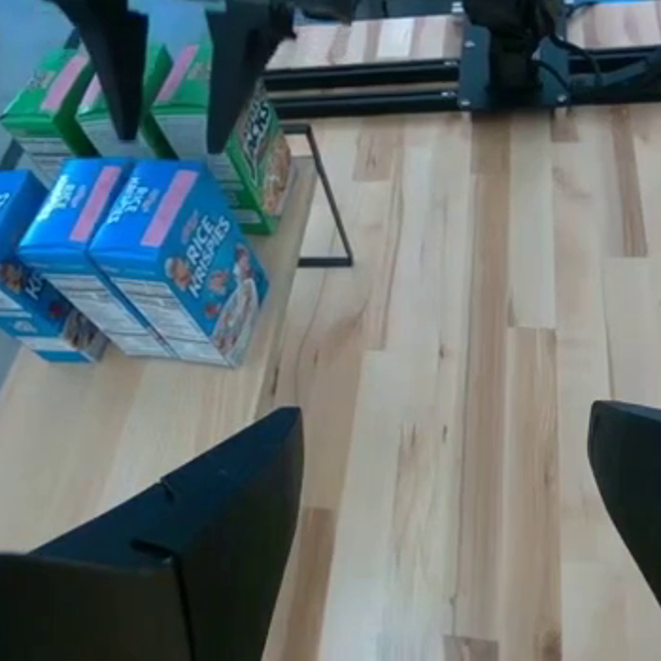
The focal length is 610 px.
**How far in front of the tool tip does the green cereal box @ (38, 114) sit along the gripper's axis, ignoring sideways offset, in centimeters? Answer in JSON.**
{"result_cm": 31.7}

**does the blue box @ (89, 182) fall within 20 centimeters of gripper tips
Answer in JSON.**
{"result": false}

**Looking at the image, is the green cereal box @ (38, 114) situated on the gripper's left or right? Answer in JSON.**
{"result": "left"}

